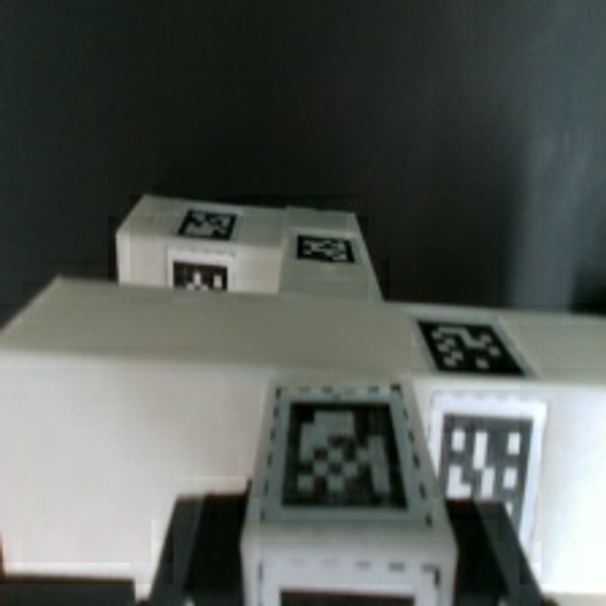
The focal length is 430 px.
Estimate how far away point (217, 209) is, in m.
0.180
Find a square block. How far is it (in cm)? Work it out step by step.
Position in the image: (366, 523)
Endpoints: (250, 496), (439, 496)
Size in pixels = 439 - 250 = 189 px
Real size ≈ 2.8 cm
Distance = focal length × real size / size in pixels = 430 × 2.8 / 189 = 6.4 cm
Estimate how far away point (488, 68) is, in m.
0.176
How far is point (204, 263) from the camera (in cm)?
15.7
